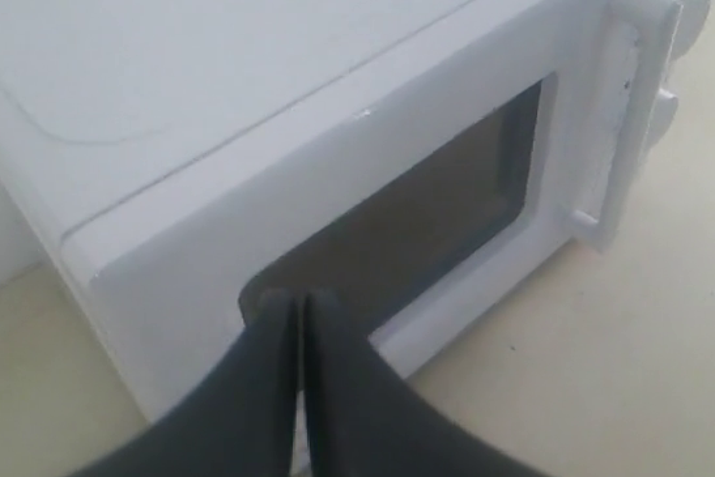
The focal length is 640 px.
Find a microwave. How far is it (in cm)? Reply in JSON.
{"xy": [217, 54], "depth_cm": 33.9}
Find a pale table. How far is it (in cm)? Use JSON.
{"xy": [621, 405], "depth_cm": 44.5}
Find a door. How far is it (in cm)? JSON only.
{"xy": [320, 188], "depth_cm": 29.6}
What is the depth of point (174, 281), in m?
0.264
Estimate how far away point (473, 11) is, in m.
0.338
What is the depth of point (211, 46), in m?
0.346
